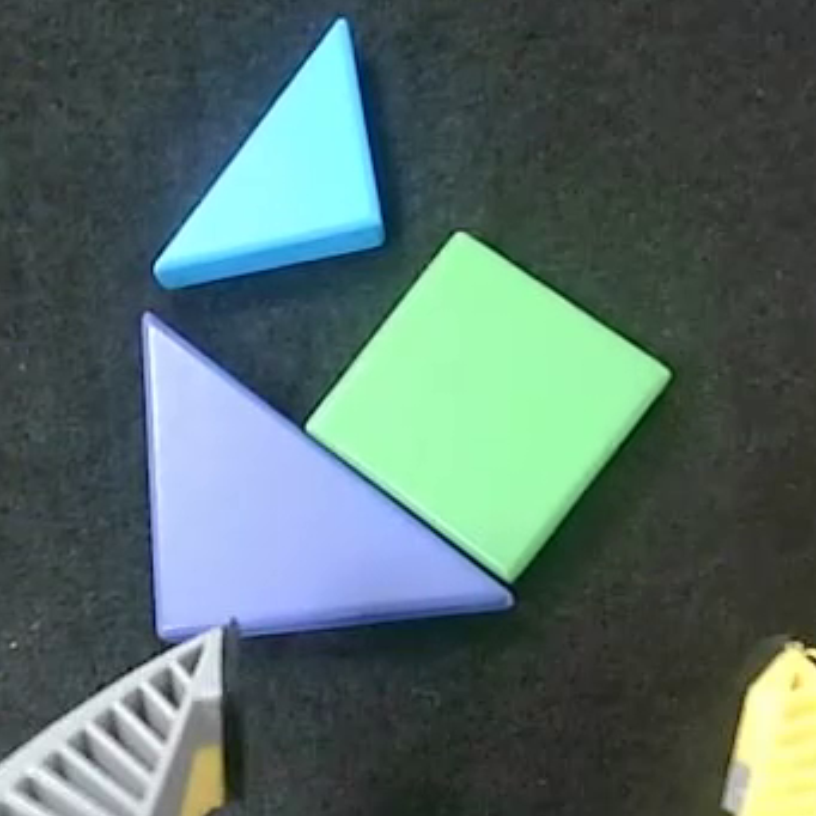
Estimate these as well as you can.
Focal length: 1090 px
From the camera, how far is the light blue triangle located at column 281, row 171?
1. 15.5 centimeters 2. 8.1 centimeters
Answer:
1
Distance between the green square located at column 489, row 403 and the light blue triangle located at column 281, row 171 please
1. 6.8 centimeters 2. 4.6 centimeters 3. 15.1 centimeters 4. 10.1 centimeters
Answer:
2
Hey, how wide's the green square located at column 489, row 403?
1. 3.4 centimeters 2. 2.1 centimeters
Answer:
1
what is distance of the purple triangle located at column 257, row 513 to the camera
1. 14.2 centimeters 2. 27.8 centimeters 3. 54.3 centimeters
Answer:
1
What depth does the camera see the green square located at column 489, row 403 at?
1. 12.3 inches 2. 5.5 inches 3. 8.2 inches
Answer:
2
